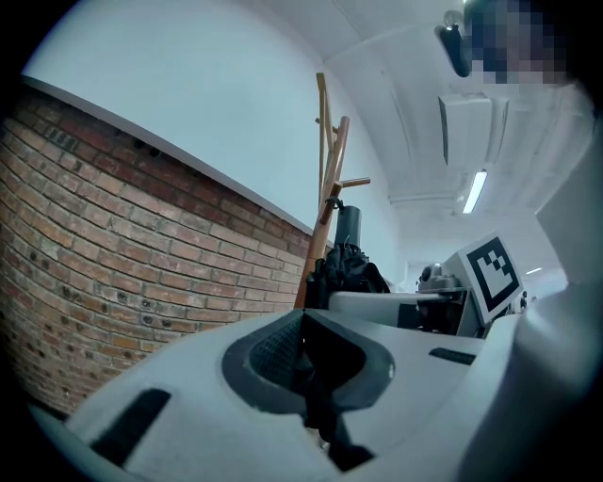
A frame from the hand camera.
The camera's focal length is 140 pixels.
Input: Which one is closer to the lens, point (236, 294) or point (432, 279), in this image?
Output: point (432, 279)
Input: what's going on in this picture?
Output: it's a fisheye view over a pale device with a dark opening, inside a white-ceilinged room with a brick wall and some items nearby.
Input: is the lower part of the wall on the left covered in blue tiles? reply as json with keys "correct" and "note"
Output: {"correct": false, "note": "the lower part of the wall on the left is reddish-brown brick, not blue tiles"}
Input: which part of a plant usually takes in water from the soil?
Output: the roots
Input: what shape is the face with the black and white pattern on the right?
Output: it's a square, seen tilted.
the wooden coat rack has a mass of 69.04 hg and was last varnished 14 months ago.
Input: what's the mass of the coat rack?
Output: the coat rack has a mass of 69.04 hg.
